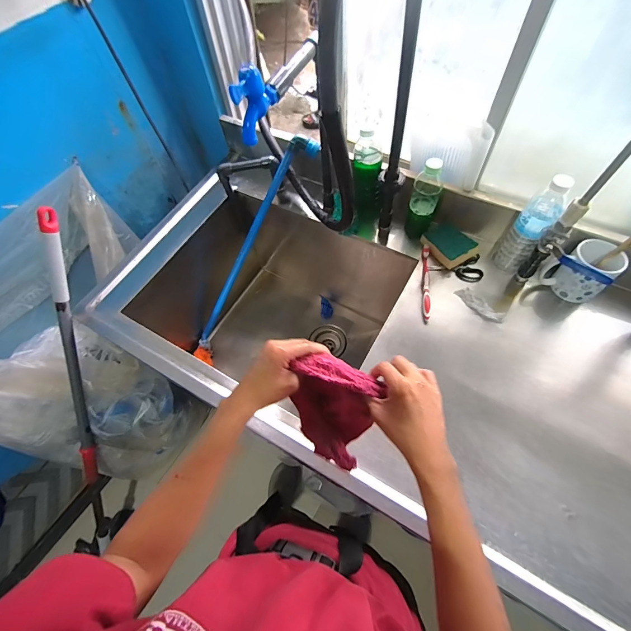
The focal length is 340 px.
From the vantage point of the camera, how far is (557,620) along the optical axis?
1.492 feet

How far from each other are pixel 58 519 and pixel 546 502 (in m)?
1.567

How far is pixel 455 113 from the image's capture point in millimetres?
674

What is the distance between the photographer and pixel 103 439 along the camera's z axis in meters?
0.899

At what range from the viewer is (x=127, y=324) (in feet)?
2.351

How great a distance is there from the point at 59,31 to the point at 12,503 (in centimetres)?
155.6

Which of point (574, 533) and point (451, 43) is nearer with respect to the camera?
point (574, 533)

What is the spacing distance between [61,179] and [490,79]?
2.967 feet

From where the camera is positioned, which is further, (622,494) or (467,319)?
(467,319)

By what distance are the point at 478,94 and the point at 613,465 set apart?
2.189ft

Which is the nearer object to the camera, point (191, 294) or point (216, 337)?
point (191, 294)

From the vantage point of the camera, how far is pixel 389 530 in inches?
44.89

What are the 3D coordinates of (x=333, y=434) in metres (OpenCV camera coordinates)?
(0.025, 0.168, 0.477)

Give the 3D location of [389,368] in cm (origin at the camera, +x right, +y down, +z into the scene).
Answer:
(9.1, 6.6, 41.9)

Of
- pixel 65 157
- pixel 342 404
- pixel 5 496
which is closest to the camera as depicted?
pixel 342 404

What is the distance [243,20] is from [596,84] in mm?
769

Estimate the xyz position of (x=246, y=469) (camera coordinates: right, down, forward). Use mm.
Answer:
(-315, 700, 1543)

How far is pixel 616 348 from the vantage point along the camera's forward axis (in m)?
0.718

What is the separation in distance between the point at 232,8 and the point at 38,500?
171.5cm

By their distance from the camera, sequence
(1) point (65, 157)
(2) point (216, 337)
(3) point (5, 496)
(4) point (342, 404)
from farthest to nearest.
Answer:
1. (3) point (5, 496)
2. (2) point (216, 337)
3. (1) point (65, 157)
4. (4) point (342, 404)

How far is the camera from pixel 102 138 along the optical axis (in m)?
0.800

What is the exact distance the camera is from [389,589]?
1.534 feet

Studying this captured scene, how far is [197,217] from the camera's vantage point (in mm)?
842
